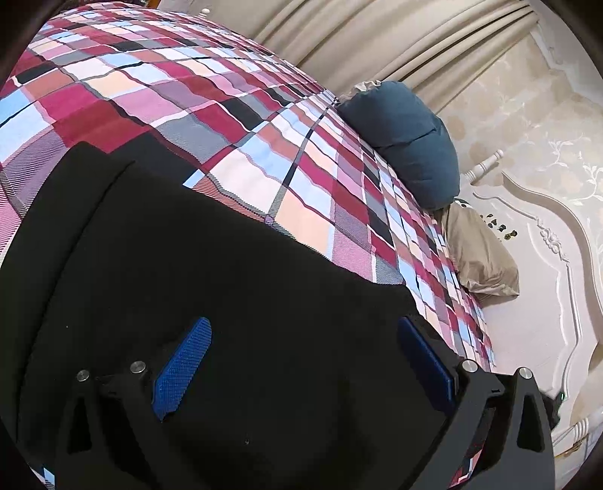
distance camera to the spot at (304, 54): 102 cm
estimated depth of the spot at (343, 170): 39 cm
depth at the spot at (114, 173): 8 cm
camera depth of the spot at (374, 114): 62 cm
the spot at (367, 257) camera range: 27 cm
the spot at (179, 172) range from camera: 15 cm
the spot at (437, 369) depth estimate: 7 cm
